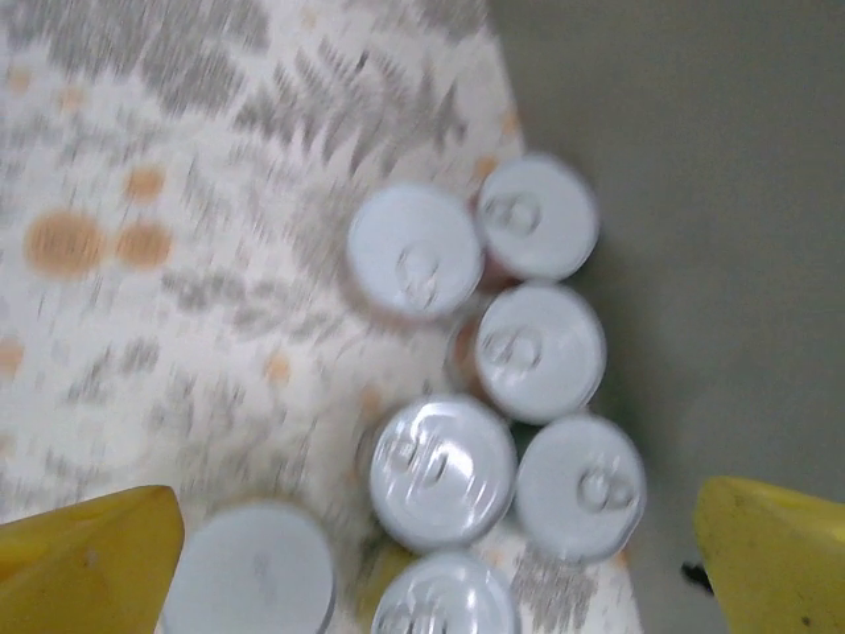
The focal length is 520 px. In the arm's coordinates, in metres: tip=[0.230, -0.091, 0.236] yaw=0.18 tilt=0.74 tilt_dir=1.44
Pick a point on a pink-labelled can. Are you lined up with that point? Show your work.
Pink-labelled can: pixel (415, 256)
Going straight down, the gripper lands at: (332, 467)
Error right in the image ~ 0.035 m
Error up in the image ~ 0.109 m
Image right, in the arm's axes = (cos(yaw), sin(yaw)) = (cos(0.18), sin(0.18)) = (0.984, 0.179)
Image up, in the arm's axes = (-sin(yaw), cos(yaw)) = (-0.179, 0.984)
Move = error right * image right + error up * image up = 0.035 * (0.984, 0.179) + 0.109 * (-0.179, 0.984) = (0.015, 0.114) m
New position = tip + move = (0.230, -0.091) + (0.015, 0.114) = (0.245, 0.023) m
Length of the move = sqrt(0.015**2 + 0.114**2) = 0.115 m
Lined up (within 0.02 m)? 0.115 >= 0.02, so no
